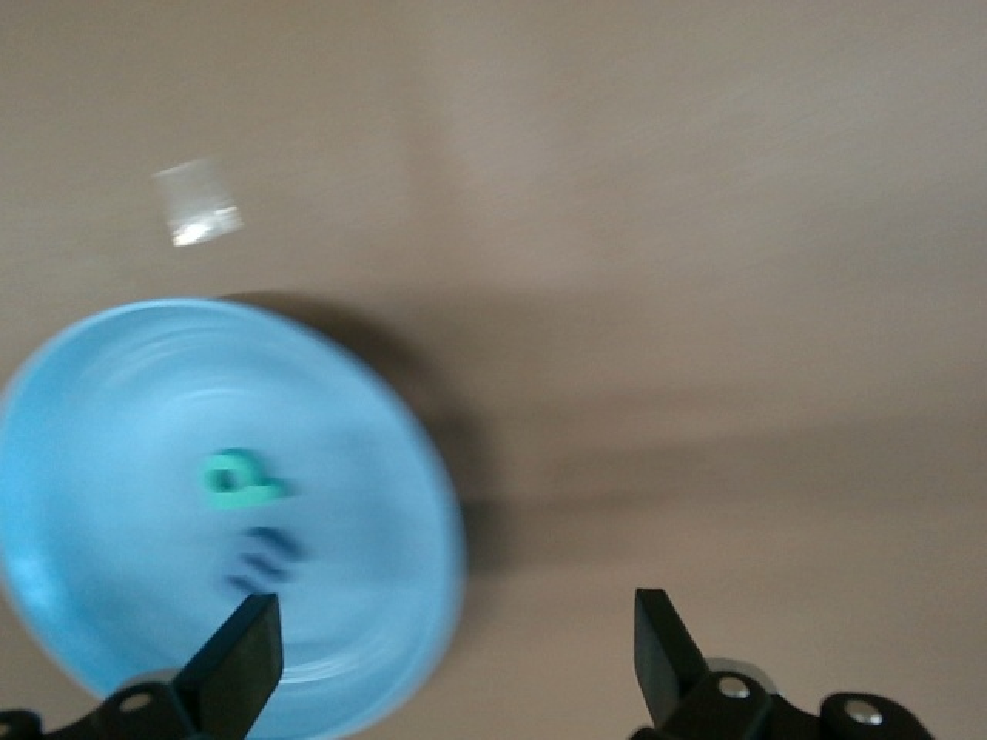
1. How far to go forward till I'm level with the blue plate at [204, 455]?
About 8.8 cm.
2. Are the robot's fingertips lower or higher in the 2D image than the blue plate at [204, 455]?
Lower.
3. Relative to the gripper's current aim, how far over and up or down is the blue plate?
11.3 cm left, 2.1 cm up.
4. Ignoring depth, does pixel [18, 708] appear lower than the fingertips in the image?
Yes.
